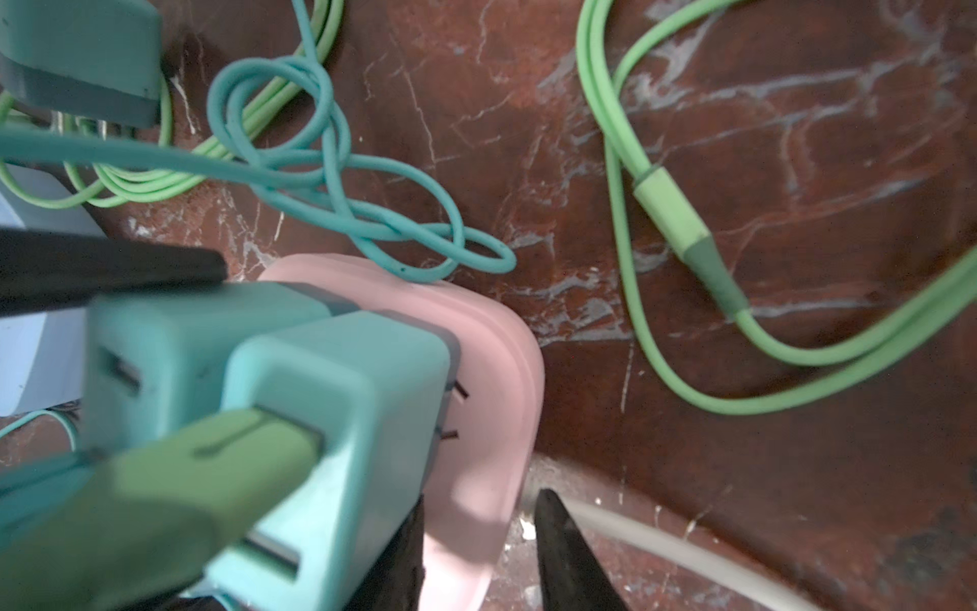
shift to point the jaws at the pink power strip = Right by 0.0 centimetres; up by 0.9 centimetres
